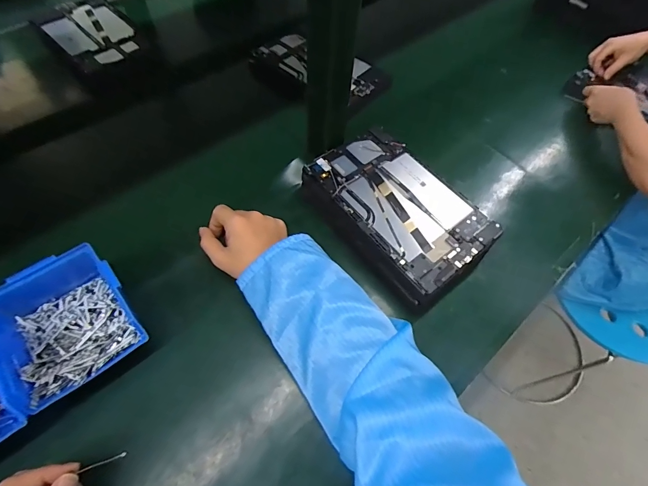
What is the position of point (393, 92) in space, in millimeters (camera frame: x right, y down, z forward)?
(132, -287, 674)

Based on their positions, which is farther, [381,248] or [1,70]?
[1,70]

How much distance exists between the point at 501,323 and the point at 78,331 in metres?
0.508

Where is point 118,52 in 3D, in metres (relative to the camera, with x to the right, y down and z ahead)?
(-0.368, -0.343, 0.634)

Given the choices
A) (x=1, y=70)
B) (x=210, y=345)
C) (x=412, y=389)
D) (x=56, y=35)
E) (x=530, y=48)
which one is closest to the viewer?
(x=412, y=389)

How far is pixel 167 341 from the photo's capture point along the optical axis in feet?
1.416

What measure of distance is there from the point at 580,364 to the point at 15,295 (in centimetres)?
126.9

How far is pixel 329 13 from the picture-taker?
0.358 m

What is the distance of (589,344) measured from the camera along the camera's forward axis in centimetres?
100.1

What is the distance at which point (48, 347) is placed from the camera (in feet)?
1.307

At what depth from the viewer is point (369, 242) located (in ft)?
1.466

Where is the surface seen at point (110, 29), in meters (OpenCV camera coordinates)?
(-0.397, -0.396, 0.658)

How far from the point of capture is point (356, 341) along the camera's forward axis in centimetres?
37.1

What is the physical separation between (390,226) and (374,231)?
2.3 centimetres

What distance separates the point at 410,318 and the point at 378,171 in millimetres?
203

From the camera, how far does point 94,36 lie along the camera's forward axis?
0.653 m

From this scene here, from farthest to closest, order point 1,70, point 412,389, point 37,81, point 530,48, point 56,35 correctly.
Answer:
point 37,81 → point 1,70 → point 530,48 → point 56,35 → point 412,389

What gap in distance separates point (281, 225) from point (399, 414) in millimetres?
260

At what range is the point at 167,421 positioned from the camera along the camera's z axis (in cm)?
41.0

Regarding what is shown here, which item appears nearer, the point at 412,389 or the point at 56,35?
the point at 412,389

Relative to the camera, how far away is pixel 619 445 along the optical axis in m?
0.912

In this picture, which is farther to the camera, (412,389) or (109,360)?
(109,360)

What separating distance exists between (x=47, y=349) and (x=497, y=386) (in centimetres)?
109.2
